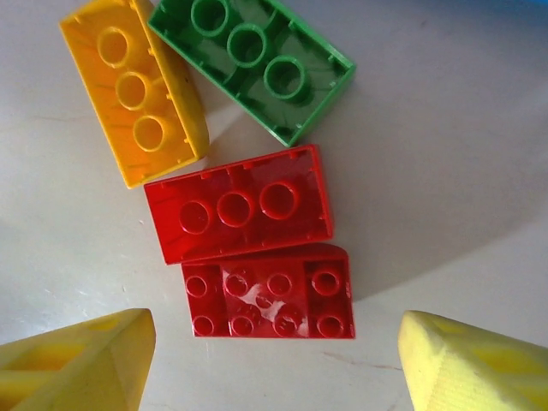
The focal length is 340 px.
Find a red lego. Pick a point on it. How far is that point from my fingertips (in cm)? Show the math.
Where the fingertips would meet: pixel (277, 325), depth ≈ 9.4 cm
Red lego: pixel (263, 203), depth ≈ 11.4 cm
Ahead = object depth - fingertip depth = 11.4 - 9.4 = 2.0 cm
Right of the fingertips ≈ -0.4 cm
Down from the fingertips ≈ -3.4 cm
Distance = sqrt(ahead^2 + right^2 + down^2) = sqrt(2.0^2 + (-0.4)^2 + (-3.4)^2) = 4.0 cm
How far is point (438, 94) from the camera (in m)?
0.12
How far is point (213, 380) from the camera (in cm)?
16.0
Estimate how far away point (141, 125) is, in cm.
12.0
